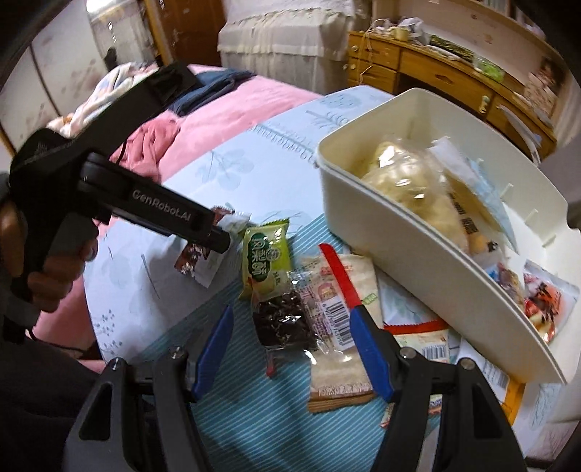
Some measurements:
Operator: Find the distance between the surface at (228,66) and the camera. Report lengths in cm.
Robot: 157.1 centimeters
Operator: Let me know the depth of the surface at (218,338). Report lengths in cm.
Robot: 9.0 centimeters
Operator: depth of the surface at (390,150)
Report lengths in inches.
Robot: 6.8 inches
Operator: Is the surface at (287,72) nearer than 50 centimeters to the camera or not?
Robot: no
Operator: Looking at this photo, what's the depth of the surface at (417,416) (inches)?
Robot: 1.7 inches
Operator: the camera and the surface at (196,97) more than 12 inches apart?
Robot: yes
